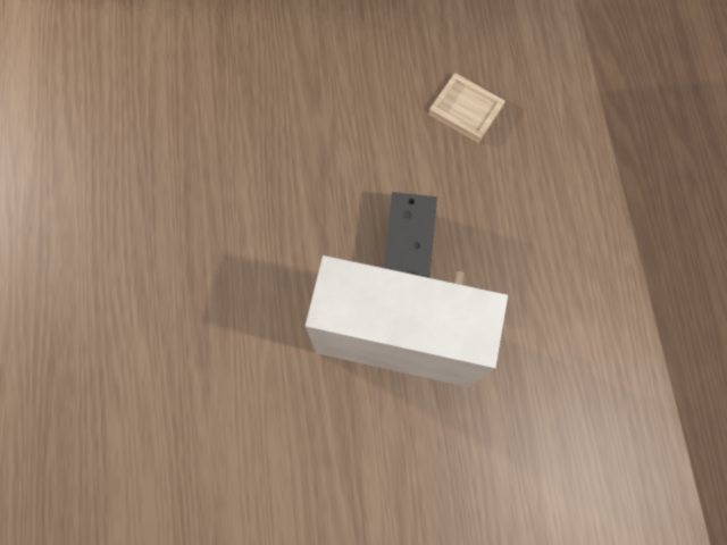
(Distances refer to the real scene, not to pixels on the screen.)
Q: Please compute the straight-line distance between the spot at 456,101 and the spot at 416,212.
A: 0.200 metres
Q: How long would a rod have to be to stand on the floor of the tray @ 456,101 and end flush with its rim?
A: 0.008 metres
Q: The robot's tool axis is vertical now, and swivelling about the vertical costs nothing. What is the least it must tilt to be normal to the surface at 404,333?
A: 0 deg
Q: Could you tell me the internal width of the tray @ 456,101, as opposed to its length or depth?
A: 0.052 metres
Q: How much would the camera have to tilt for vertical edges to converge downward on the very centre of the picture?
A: 16 deg
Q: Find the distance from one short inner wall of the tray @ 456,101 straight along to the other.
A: 0.065 metres
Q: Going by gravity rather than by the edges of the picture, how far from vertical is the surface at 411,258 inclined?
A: 90 deg
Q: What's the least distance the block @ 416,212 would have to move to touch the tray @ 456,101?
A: 0.121 metres
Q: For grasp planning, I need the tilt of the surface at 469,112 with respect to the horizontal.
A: 0 deg
